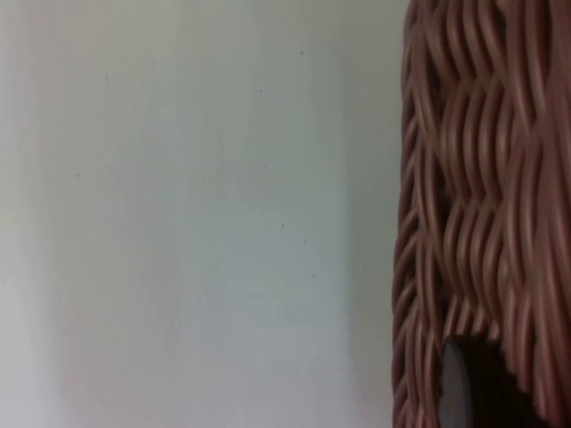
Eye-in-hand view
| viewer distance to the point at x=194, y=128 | 9.9 in |
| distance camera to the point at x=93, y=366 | 9.5 in |
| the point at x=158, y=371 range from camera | 10.1 in |
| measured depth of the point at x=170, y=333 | 10.1 in |
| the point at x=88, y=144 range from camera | 9.1 in |
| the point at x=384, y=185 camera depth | 11.9 in |
